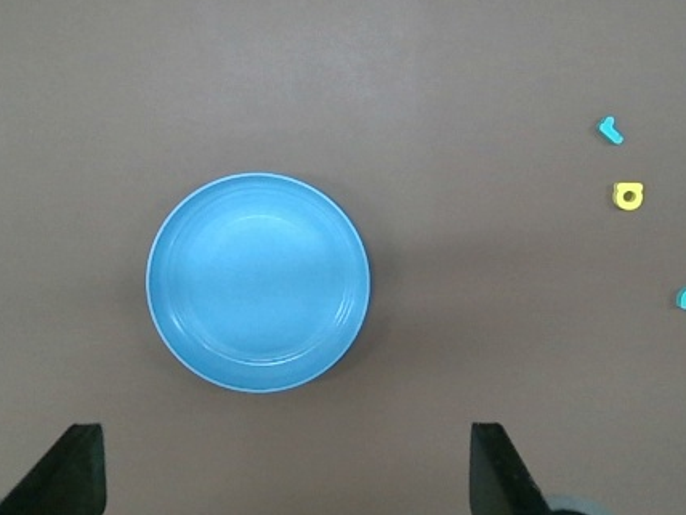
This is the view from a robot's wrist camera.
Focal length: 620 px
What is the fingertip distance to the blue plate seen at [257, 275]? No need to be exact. roughly 16 in
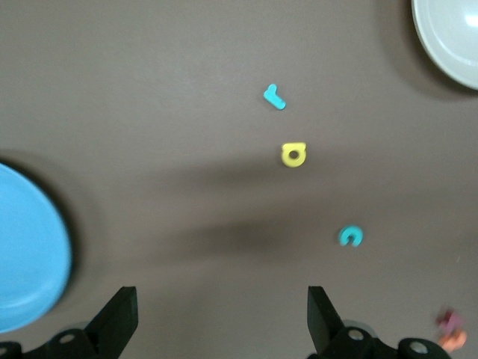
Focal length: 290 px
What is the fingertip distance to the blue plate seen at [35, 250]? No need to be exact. roughly 10 in
